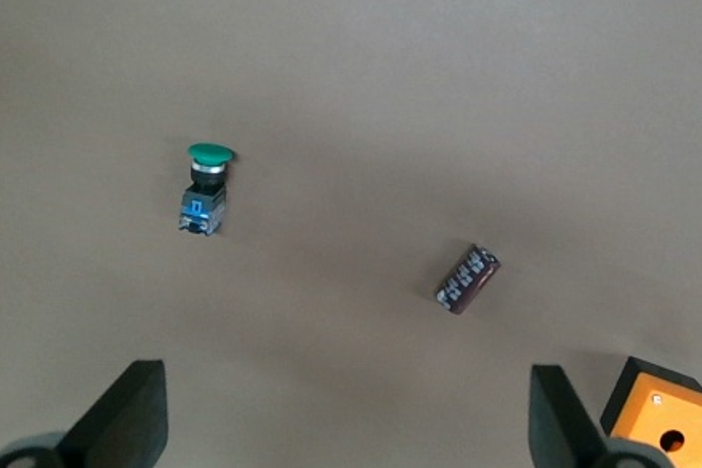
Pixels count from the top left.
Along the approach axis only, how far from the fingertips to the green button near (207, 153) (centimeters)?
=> approx. 40 centimeters
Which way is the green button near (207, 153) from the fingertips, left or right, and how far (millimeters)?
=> left by 153 millimeters
